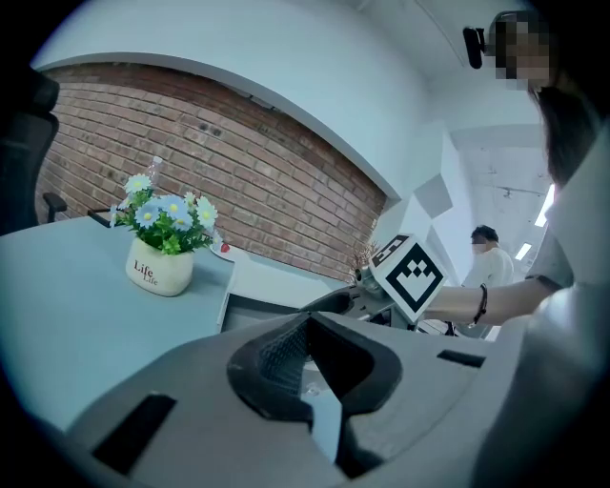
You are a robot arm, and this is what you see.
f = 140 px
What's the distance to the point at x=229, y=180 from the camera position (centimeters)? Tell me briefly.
About 55.8 cm from the camera.

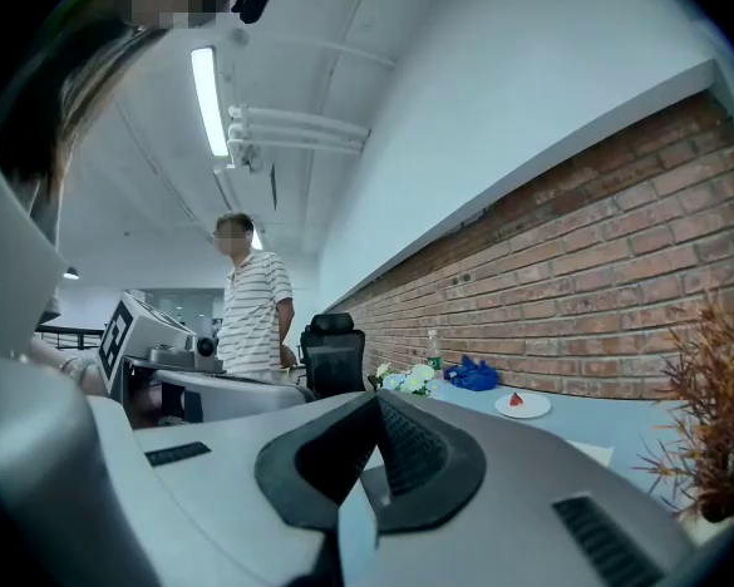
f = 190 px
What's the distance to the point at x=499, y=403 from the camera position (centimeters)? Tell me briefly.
About 42.2 cm from the camera.

